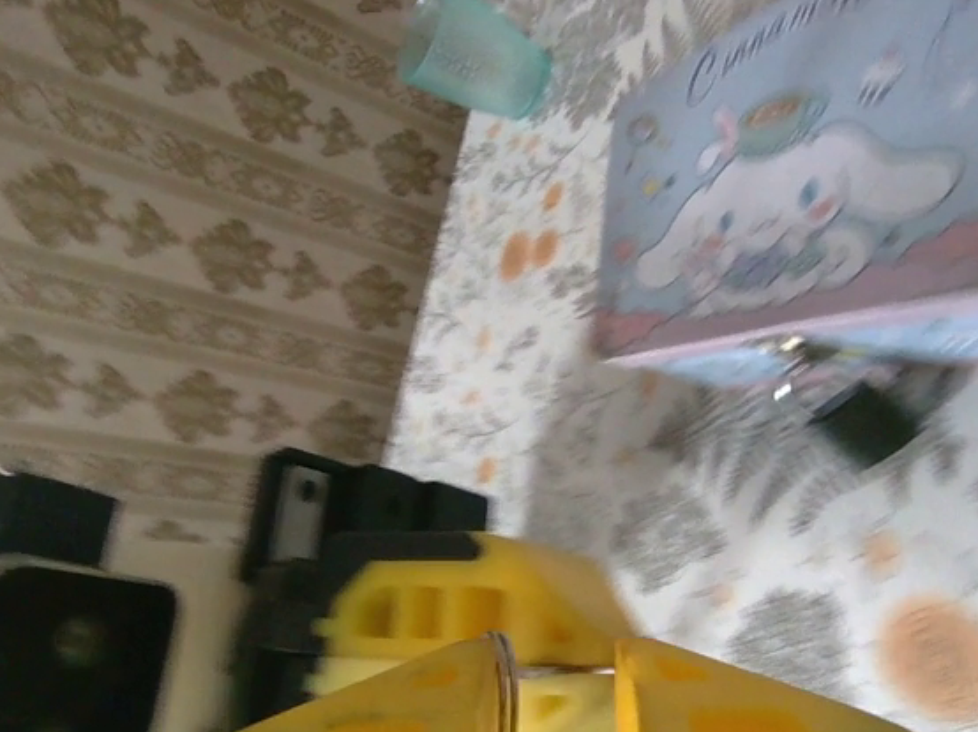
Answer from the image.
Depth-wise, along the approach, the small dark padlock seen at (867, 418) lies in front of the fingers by 15.5 centimeters.
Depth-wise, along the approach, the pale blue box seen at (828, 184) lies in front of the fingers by 16.1 centimeters.
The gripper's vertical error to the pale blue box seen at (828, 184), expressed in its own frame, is 4.5 centimeters up.
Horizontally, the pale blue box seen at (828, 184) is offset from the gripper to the right.
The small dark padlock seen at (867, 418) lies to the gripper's right.
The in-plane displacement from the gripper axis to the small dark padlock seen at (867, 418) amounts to 11.6 centimeters to the right and 3.6 centimeters down.
